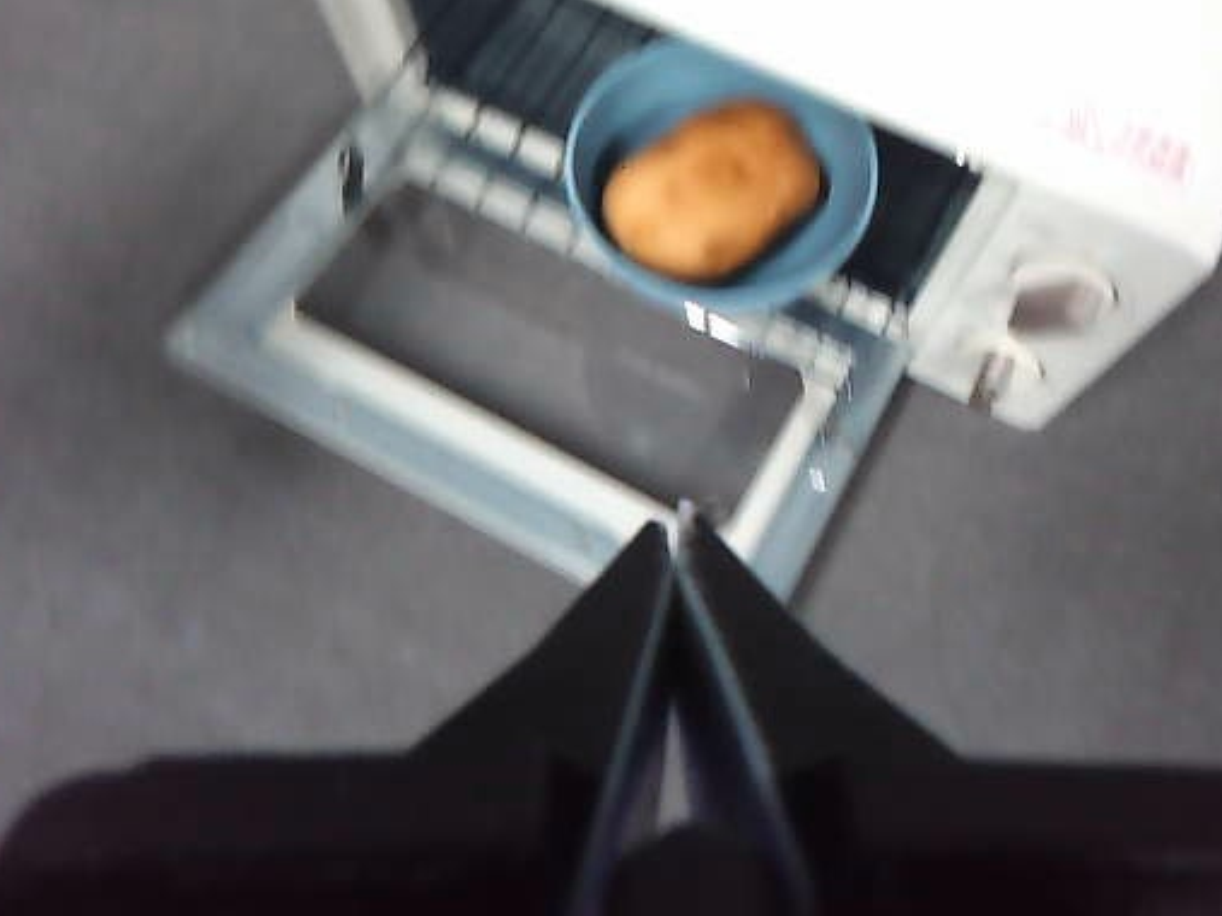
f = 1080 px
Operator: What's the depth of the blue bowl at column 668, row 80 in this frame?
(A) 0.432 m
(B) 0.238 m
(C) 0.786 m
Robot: A
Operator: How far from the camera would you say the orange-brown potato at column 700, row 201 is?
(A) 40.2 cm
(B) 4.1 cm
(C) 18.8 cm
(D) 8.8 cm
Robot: A
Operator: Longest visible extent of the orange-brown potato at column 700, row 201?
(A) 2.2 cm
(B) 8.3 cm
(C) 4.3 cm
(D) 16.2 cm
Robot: B
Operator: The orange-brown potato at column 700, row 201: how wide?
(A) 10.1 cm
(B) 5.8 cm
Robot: B
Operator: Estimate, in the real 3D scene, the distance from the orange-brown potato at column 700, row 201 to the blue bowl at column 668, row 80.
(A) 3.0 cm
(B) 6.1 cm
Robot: B
